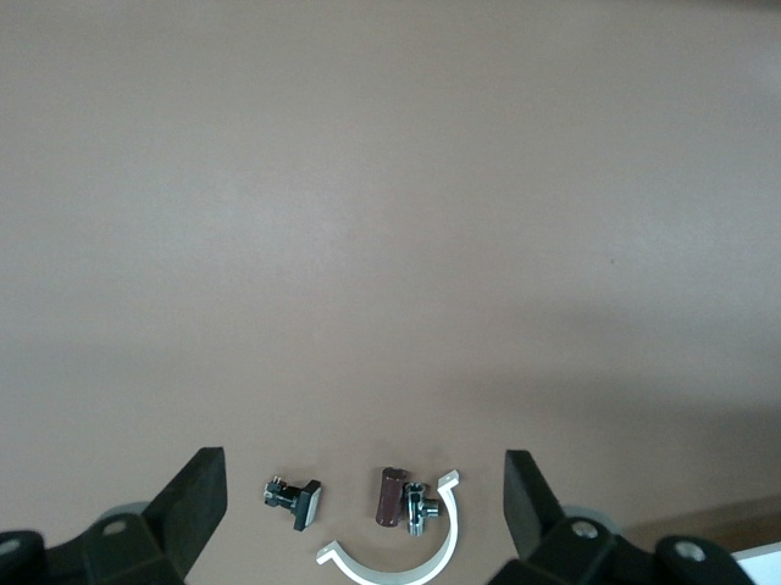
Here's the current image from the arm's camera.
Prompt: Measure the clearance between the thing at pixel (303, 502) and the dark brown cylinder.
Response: Approximately 7 centimetres.

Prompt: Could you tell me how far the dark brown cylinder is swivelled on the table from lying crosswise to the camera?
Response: Approximately 82 deg.

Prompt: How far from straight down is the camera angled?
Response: Approximately 5 deg.

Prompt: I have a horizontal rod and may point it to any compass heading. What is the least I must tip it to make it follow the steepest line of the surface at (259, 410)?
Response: Approximately 0 deg.

